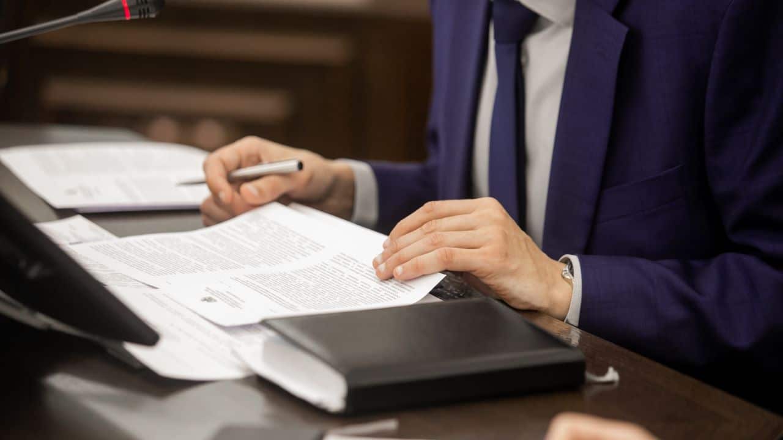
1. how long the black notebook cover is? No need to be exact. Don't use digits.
twenty-one centimetres
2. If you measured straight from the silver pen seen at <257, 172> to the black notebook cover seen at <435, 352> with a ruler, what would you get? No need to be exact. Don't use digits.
forty-seven centimetres
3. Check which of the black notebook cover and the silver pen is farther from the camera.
the silver pen
